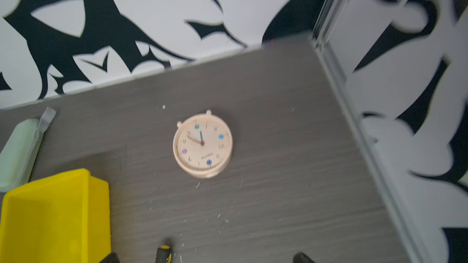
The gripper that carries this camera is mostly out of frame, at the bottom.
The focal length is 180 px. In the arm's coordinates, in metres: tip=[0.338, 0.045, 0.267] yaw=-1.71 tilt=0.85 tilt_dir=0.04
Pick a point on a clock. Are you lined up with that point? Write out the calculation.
Clock: pixel (203, 137)
Where the gripper would land if lowered straight down: (236, 237)
Gap right in the image ~ -0.057 m
Gap up in the image ~ 0.180 m
Image right, in the arm's axes = (cos(yaw), sin(yaw)) = (cos(-1.71), sin(-1.71)) = (-0.139, -0.990)
Image up, in the arm's axes = (-sin(yaw), cos(yaw)) = (0.990, -0.139)
Move = gap right * image right + gap up * image up = -0.057 * (-0.139, -0.990) + 0.180 * (0.990, -0.139) = (0.186, 0.031) m
Goal = tip + move = (0.338, 0.045) + (0.186, 0.031) = (0.524, 0.076) m
Distance to move = sqrt(0.186**2 + 0.031**2) = 0.189 m
Lined up (within 0.02 m)? 0.189 >= 0.02, so no
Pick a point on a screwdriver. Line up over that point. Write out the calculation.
Screwdriver: pixel (163, 257)
Where the gripper would land if lowered straight down: (236, 237)
Gap right in the image ~ -0.128 m
Gap up in the image ~ -0.030 m
Image right, in the arm's axes = (cos(yaw), sin(yaw)) = (cos(-1.71), sin(-1.71)) = (-0.139, -0.990)
Image up, in the arm's axes = (-sin(yaw), cos(yaw)) = (0.990, -0.139)
Move = gap right * image right + gap up * image up = -0.128 * (-0.139, -0.990) + (-0.030) * (0.990, -0.139) = (-0.012, 0.131) m
Goal = tip + move = (0.338, 0.045) + (-0.012, 0.131) = (0.326, 0.176) m
Distance to move = sqrt((-0.012)**2 + 0.131**2) = 0.132 m
Already lined up (within 0.02 m)? 0.132 >= 0.02, so no
